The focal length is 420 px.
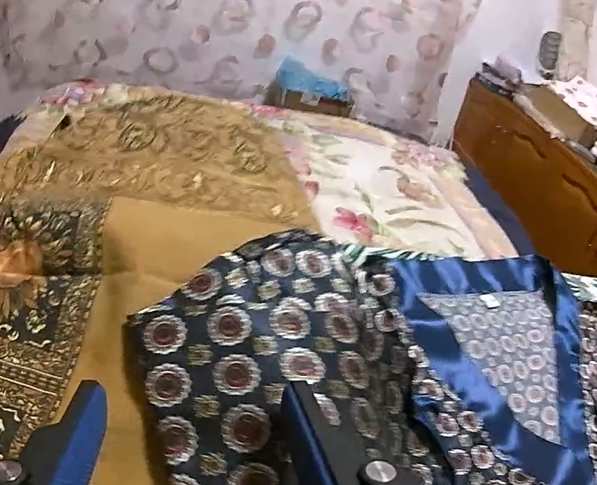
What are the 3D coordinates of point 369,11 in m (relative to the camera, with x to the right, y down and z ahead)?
(0.371, -1.016, 1.642)

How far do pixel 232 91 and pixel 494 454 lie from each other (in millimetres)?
1804

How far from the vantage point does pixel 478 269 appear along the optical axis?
33.2cm

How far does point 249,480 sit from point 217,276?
0.253 ft

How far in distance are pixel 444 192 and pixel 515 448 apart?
0.967 m

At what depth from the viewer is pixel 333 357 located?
152 mm

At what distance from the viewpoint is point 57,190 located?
17.3cm

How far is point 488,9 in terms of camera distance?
5.532 ft

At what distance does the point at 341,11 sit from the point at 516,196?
3.489 ft

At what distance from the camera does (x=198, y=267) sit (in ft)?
0.536

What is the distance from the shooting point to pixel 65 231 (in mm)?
157

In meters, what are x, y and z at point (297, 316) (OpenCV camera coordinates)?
(0.000, 0.028, 0.156)

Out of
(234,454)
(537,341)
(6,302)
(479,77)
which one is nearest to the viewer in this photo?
(234,454)

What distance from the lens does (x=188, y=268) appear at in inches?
6.38

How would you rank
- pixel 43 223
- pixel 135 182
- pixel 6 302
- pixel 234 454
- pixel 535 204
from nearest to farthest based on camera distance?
pixel 234 454, pixel 6 302, pixel 43 223, pixel 135 182, pixel 535 204

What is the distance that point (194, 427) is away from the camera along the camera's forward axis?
0.379ft

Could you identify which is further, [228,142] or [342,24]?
[342,24]

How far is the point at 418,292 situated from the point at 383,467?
0.216 m

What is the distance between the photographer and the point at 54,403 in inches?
4.43

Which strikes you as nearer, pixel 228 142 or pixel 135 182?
pixel 135 182

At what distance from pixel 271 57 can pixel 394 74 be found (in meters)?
0.575

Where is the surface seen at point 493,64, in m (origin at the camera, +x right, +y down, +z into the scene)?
(1.015, -0.883, 1.786)

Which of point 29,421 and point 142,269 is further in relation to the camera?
point 142,269
